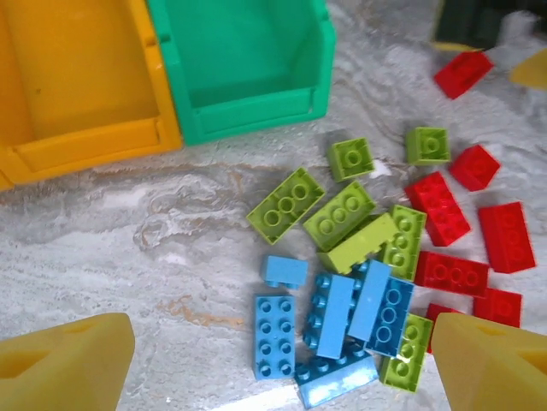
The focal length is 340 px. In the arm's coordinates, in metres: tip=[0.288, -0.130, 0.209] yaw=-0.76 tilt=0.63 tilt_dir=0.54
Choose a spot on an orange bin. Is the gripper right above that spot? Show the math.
Orange bin: at (77, 86)
Going straight down, the gripper lands at: (239, 283)
Offset right in the picture ≈ -0.137 m
Offset up in the picture ≈ 0.160 m
Picture right, in the arm's axes = (cos(yaw), sin(yaw)) = (cos(-0.76), sin(-0.76)) = (0.725, -0.689)
Picture up, in the arm's axes = (-sin(yaw), cos(yaw)) = (0.689, 0.725)
Move = offset right × picture right + offset up × picture up = -0.137 × (0.725, -0.689) + 0.160 × (0.689, 0.725) = (0.011, 0.210) m
Goal = tip + move = (0.288, -0.130) + (0.011, 0.210) = (0.299, 0.080) m
Distance to move = √(0.011² + 0.210²) = 0.210 m
Lined up (within 0.02 m)? 0.210 ≥ 0.02, so no
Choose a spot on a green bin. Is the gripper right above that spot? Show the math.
Green bin: at (247, 60)
Going straight down, the gripper lands at: (239, 283)
Offset right in the picture ≈ 0.003 m
Offset up in the picture ≈ 0.199 m
Picture right, in the arm's axes = (cos(yaw), sin(yaw)) = (cos(-0.76), sin(-0.76)) = (0.725, -0.689)
Picture up, in the arm's axes = (-sin(yaw), cos(yaw)) = (0.689, 0.725)
Move = offset right × picture right + offset up × picture up = 0.003 × (0.725, -0.689) + 0.199 × (0.689, 0.725) = (0.139, 0.142) m
Goal = tip + move = (0.288, -0.130) + (0.139, 0.142) = (0.427, 0.012) m
Distance to move = √(0.139² + 0.142²) = 0.199 m
Lined up (within 0.02 m)? 0.199 ≥ 0.02, so no
